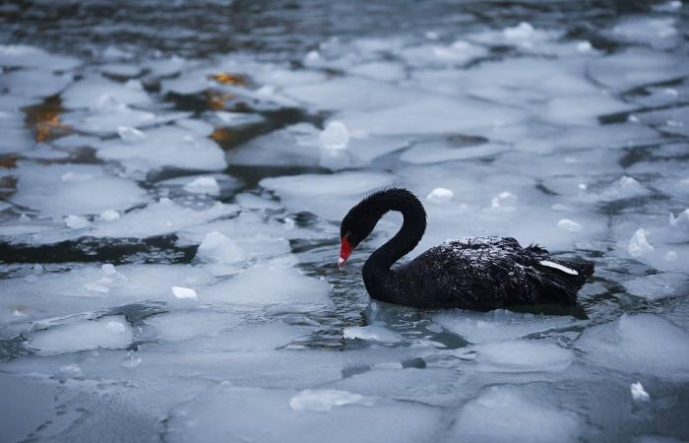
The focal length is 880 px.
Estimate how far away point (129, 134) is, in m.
6.957
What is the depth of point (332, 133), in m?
6.910
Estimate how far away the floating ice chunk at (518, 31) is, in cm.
1046.9
